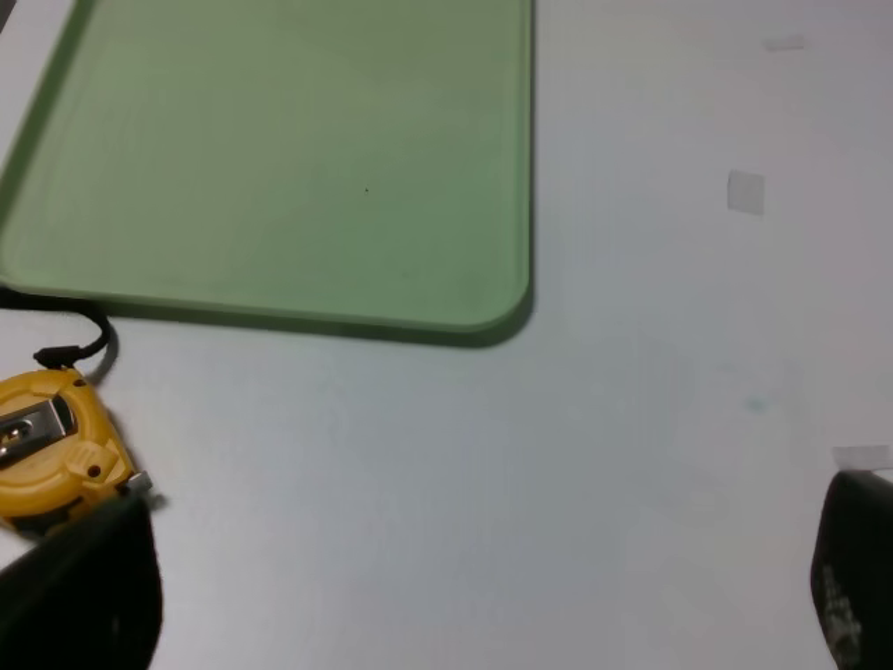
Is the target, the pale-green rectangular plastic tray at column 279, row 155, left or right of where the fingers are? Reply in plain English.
To bring the tool in line with the pale-green rectangular plastic tray at column 279, row 155, nudge it left.

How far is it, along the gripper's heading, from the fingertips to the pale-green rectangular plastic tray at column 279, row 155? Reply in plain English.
Ignoring sideways offset, the pale-green rectangular plastic tray at column 279, row 155 is ahead of the fingertips along the tool axis by 36.7 cm.

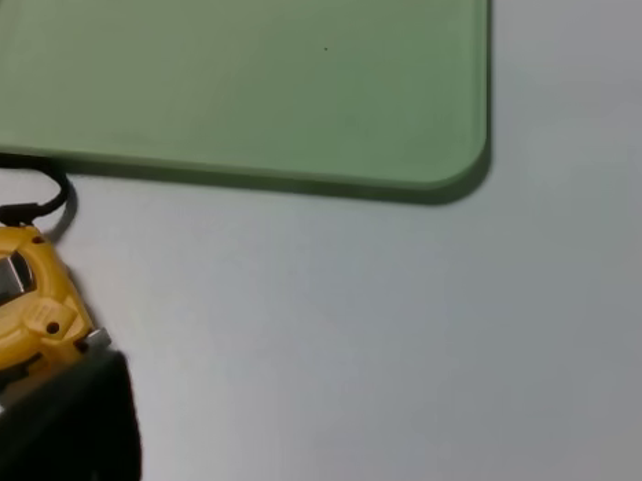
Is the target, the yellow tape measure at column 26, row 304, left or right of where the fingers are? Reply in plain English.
To bring the tool in line with the yellow tape measure at column 26, row 304, nudge it left.

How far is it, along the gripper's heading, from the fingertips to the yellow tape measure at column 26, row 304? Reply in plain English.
Ignoring sideways offset, the yellow tape measure at column 26, row 304 is ahead of the fingertips along the tool axis by 19.4 cm.

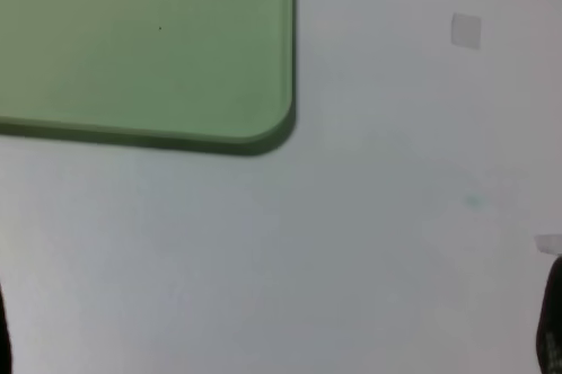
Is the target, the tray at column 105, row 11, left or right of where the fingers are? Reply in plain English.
To bring the tool in line with the tray at column 105, row 11, nudge it left.

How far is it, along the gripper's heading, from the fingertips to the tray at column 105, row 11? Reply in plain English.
Ignoring sideways offset, the tray at column 105, row 11 is ahead of the fingertips along the tool axis by 35.7 cm.

